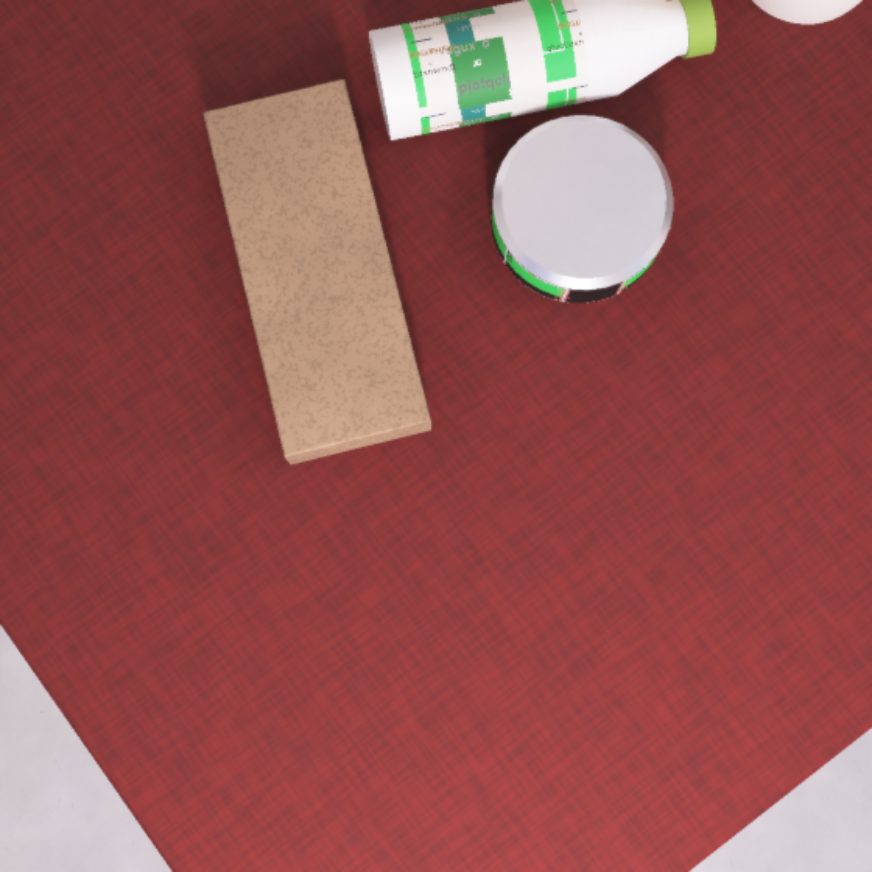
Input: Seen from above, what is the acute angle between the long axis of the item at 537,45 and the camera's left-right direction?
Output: about 12 deg
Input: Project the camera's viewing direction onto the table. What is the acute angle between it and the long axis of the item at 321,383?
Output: about 15 deg
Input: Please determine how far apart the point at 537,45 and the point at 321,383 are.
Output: about 7.3 inches
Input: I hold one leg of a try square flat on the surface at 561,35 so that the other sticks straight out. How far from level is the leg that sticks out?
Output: about 83 deg
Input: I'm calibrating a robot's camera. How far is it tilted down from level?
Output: about 82 deg
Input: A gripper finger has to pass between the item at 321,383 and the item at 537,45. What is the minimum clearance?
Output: about 0.6 inches
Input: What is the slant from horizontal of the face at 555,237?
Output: about 0 deg
